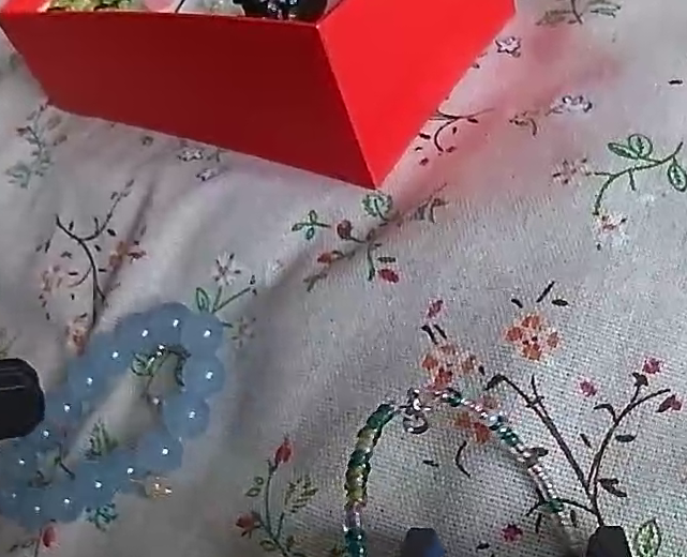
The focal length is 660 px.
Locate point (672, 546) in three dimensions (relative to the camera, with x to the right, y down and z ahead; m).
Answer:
(0.060, 0.050, 0.105)

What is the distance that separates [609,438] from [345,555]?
0.06m

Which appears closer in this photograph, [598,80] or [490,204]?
[490,204]

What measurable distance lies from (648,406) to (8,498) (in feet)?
0.56

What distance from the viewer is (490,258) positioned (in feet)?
0.48

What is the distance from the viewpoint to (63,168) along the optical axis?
240 mm

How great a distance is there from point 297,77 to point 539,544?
0.394 ft

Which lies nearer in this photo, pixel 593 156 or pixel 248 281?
pixel 593 156

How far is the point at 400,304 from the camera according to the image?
0.15 metres

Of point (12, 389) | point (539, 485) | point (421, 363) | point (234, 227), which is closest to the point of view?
point (539, 485)

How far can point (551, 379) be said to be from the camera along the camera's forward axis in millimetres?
128

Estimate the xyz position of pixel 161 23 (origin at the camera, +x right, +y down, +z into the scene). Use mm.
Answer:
(-54, -71, 172)

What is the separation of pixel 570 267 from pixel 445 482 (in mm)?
55

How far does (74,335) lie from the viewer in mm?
191

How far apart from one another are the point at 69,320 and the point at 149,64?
80 mm

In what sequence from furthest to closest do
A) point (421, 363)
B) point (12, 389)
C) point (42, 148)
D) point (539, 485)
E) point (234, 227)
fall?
point (42, 148), point (234, 227), point (12, 389), point (421, 363), point (539, 485)

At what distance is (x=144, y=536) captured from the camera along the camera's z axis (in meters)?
0.15

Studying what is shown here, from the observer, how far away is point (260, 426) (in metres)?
0.15

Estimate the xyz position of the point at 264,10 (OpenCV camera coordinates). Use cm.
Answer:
(-2.6, -7.5, 17.5)

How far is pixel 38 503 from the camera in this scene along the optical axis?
0.536 ft

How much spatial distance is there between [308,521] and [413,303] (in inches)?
2.10

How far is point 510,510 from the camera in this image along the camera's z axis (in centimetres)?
11.9

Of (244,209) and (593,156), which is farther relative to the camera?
(244,209)
